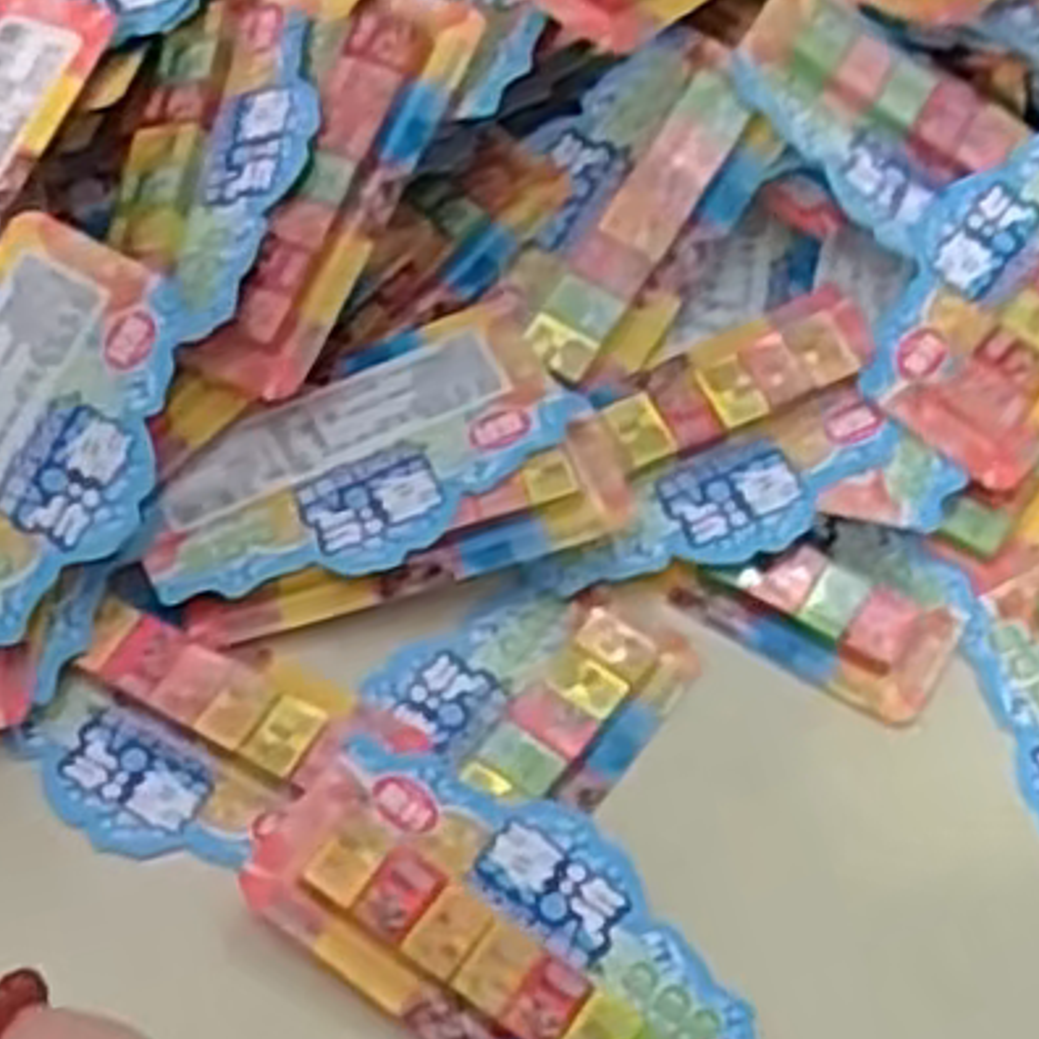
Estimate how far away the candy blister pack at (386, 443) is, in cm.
55.6
